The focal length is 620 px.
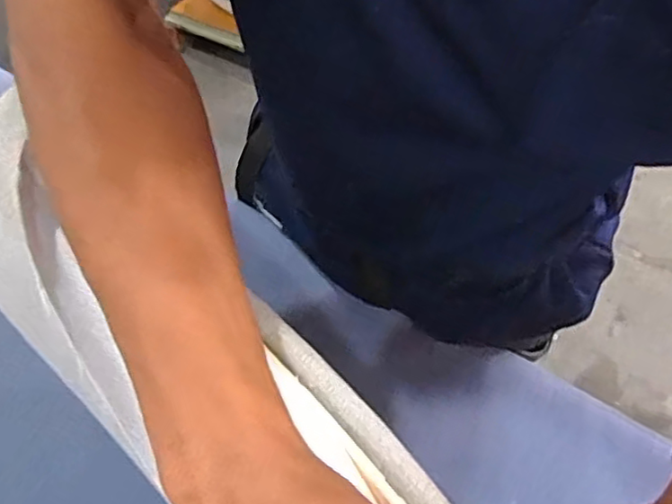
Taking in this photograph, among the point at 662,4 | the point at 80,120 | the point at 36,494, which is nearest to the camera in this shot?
the point at 662,4

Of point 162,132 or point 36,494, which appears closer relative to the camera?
point 162,132

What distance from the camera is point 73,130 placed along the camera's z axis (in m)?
0.237

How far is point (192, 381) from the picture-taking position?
0.752ft

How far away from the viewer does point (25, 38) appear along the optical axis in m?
0.245

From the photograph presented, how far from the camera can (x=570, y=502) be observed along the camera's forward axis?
45.6 centimetres

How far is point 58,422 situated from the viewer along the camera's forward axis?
0.452 meters

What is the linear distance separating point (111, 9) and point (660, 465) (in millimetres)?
457

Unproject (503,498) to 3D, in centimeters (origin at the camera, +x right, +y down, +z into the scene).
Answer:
(11.1, 16.9, 45.7)

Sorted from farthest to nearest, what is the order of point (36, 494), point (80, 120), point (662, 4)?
point (36, 494), point (80, 120), point (662, 4)

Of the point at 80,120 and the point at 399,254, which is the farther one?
the point at 399,254

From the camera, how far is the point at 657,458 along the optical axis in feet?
1.550

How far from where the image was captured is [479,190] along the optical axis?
0.348 meters

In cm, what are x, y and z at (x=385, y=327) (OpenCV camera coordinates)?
(3.7, 6.2, 53.1)

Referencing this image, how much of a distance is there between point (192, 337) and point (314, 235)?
0.257m

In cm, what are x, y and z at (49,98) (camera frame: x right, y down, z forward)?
(-11.8, -6.3, 24.0)

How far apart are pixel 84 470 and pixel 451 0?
1.299 ft

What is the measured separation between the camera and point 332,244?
481mm

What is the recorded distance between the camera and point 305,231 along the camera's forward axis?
1.599ft

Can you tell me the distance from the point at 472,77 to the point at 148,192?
0.143 metres

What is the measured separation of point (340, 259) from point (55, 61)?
291 mm
